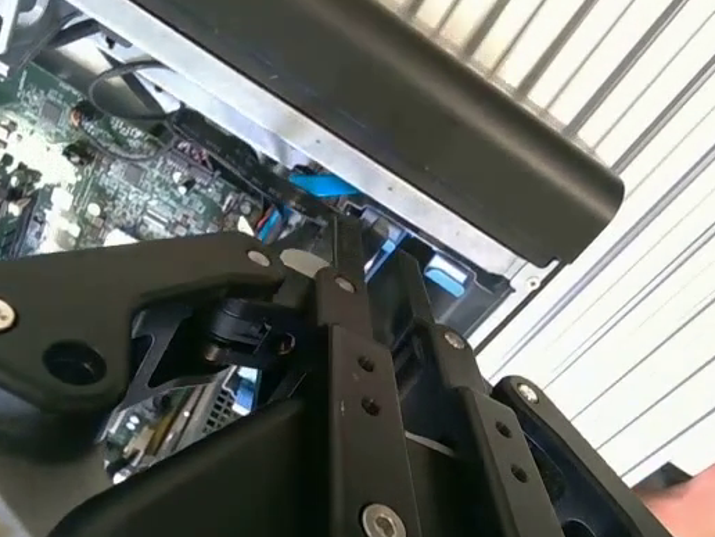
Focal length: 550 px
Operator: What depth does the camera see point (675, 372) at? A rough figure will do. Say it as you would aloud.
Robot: Four hundred one millimetres.
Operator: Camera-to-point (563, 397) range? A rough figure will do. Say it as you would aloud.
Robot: Four hundred twenty-three millimetres.
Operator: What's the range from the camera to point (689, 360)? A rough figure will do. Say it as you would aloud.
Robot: Three hundred ninety-four millimetres.
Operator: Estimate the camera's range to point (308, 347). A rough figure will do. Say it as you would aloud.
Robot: One hundred seven millimetres.
